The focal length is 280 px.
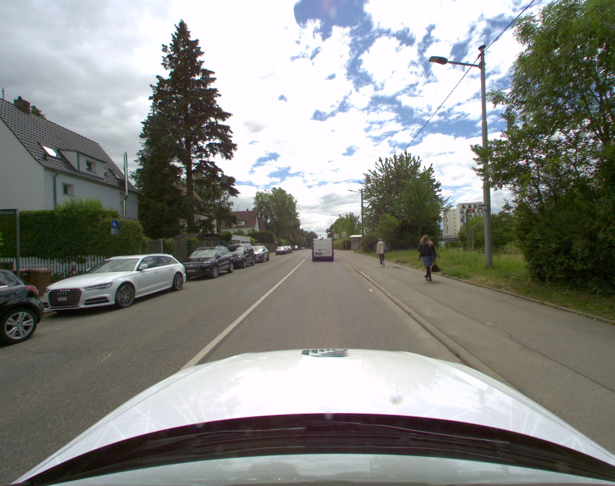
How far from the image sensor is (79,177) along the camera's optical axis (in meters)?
21.8

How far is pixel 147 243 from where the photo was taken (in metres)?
17.1

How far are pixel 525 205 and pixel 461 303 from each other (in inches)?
154

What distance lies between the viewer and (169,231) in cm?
2732

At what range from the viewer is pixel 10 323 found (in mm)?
5333

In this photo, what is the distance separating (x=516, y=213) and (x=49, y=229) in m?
18.8

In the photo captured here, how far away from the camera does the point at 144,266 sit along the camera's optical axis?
30.1ft

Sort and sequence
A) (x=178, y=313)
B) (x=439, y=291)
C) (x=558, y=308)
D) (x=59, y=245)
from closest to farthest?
(x=558, y=308)
(x=178, y=313)
(x=439, y=291)
(x=59, y=245)

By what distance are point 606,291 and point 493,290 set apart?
2.24m

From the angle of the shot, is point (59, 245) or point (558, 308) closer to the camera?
point (558, 308)

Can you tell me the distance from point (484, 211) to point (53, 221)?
18.7 m

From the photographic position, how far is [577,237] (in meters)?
6.01

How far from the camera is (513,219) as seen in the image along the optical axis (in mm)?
8125

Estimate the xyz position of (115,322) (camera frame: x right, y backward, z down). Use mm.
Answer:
(-4311, -6659, 1759)

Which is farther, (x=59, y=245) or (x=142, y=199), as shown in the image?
(x=142, y=199)

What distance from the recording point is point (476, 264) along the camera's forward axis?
39.2 feet

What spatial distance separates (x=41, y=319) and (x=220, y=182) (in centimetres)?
2553

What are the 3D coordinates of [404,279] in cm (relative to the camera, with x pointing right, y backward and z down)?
(374, -1069, 137)

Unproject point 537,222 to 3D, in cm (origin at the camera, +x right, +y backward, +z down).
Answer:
(617, -730, -54)

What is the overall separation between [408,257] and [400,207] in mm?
8704

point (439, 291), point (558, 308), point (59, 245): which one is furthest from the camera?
point (59, 245)

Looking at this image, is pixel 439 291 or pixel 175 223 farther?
pixel 175 223

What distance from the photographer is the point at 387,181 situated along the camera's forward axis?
33.2 meters
